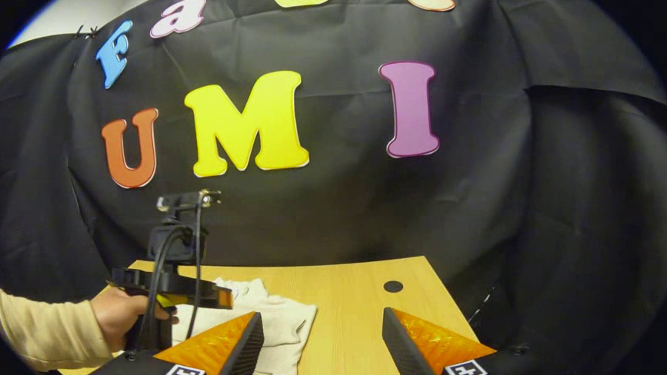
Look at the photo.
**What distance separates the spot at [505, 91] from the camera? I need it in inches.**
25.0 inches

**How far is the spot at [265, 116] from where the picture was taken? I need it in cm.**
68.4 centimeters

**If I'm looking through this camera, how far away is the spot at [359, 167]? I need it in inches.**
28.6 inches

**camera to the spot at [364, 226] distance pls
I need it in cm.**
77.2 centimeters

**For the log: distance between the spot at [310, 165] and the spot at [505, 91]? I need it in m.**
0.737 meters

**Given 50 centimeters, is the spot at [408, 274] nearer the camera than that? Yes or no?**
no

